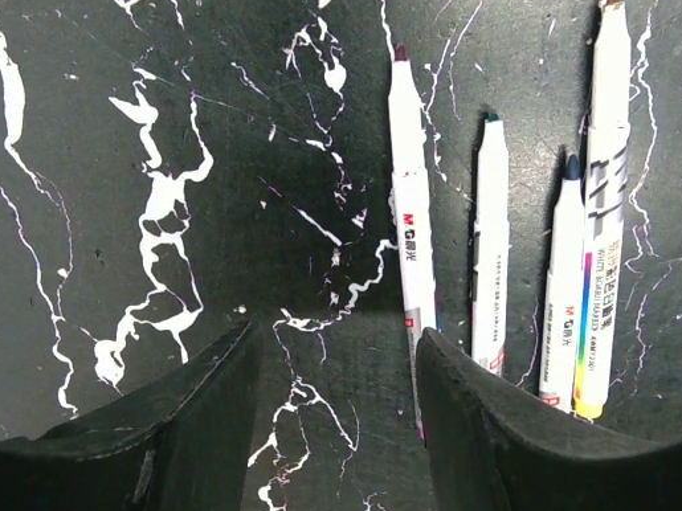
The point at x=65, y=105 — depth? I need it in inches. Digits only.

5.8

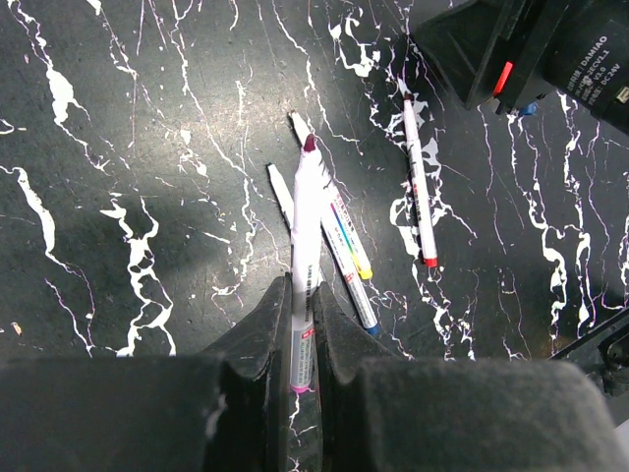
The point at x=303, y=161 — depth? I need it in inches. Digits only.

4.3

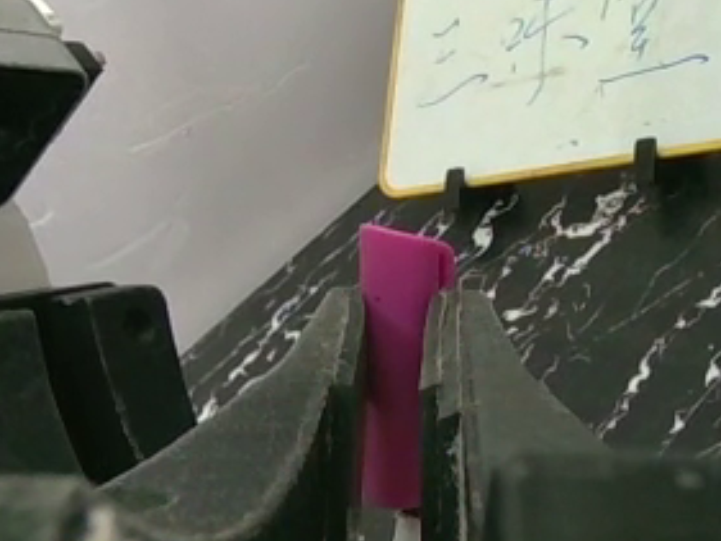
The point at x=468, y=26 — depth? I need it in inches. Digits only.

29.4

